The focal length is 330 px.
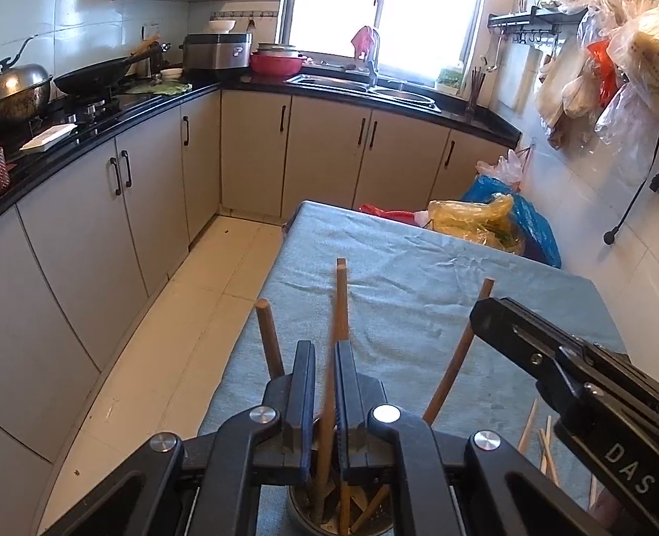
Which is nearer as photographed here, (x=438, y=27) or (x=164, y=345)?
(x=164, y=345)

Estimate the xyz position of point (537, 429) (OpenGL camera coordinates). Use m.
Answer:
(0.261, -0.202, -0.308)

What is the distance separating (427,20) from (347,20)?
19.00 inches

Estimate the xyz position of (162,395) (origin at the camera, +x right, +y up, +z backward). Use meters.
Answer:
(-0.566, -0.433, -0.936)

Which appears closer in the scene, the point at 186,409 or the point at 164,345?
the point at 186,409

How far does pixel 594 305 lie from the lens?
52.5 centimetres

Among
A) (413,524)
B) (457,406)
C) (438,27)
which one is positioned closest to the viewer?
(413,524)

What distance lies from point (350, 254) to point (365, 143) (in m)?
1.059

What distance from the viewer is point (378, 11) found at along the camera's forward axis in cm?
145.0

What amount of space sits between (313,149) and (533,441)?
4.709ft

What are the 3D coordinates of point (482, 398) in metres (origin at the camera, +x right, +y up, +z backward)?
(0.186, -0.159, -0.339)

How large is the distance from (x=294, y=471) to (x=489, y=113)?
1.981 metres

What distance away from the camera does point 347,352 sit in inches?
4.33

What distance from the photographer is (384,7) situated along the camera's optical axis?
1431mm

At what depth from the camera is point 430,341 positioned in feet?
1.305

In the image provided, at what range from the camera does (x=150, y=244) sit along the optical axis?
3.622ft

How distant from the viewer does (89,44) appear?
85.4 cm

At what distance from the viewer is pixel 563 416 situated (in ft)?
0.243

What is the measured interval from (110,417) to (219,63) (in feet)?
4.852

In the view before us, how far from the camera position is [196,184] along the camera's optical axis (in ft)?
4.529

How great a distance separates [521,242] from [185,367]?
1.229 m

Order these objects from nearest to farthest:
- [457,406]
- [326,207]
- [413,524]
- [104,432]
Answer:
[413,524], [457,406], [326,207], [104,432]
